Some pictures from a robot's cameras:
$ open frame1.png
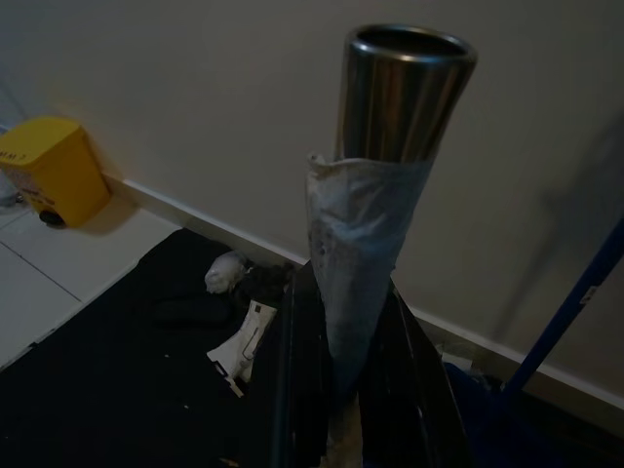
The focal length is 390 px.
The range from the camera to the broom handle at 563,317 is 430 millimetres.
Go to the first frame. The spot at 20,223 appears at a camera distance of 1045 millimetres.
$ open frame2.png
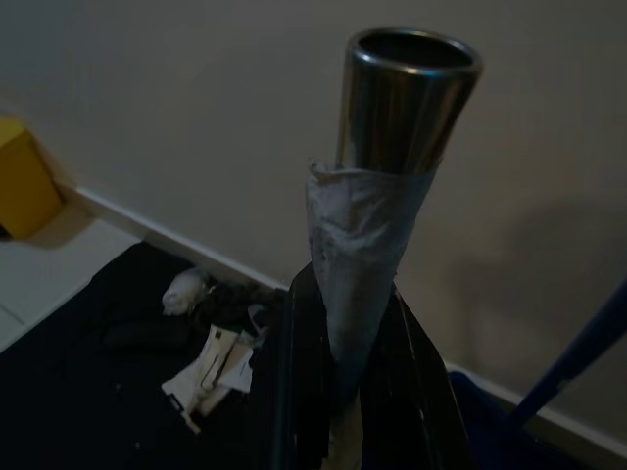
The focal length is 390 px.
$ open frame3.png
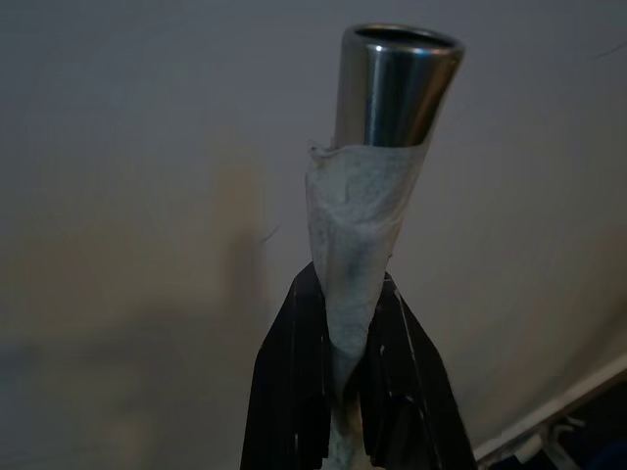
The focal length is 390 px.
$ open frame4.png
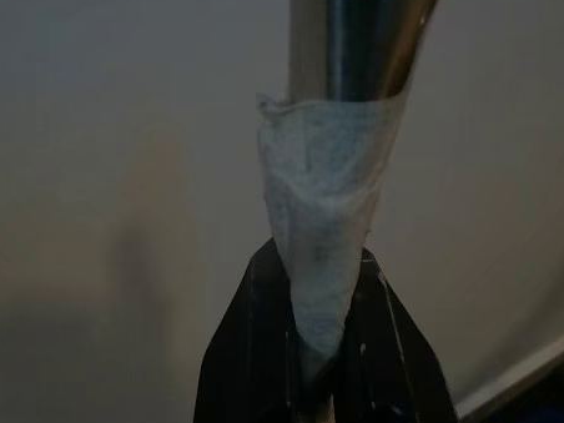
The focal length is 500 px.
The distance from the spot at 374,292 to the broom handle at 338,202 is 22 millimetres.
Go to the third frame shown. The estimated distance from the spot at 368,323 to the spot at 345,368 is 10 millimetres.
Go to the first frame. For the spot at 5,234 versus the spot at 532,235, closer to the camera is the spot at 532,235.
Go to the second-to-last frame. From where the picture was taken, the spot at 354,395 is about 78 millimetres away.
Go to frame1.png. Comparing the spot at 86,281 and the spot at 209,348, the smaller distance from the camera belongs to the spot at 209,348.
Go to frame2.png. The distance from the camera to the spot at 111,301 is 831 millimetres.
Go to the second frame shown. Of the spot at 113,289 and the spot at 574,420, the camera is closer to the spot at 574,420.
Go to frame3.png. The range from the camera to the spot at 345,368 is 76 millimetres.
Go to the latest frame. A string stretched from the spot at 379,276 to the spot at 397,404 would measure 23 millimetres.
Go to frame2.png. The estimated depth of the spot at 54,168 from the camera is 965 millimetres.
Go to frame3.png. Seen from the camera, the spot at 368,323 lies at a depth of 74 millimetres.
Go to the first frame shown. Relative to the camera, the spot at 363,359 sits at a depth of 69 millimetres.
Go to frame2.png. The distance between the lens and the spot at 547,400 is 386 millimetres.
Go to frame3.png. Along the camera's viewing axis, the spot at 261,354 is 73 millimetres out.
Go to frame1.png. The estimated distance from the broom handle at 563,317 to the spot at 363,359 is 458 millimetres.
